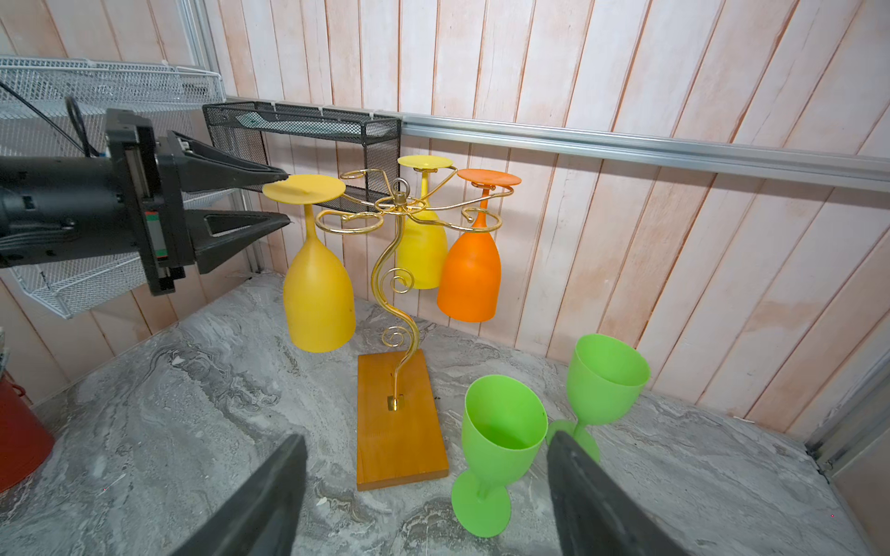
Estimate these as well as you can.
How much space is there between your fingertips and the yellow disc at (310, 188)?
around 0.264 meters
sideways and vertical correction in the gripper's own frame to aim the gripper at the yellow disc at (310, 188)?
left: 0.114 meters and up: 0.024 meters
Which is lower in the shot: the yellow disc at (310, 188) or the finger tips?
the finger tips
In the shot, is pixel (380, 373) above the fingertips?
yes
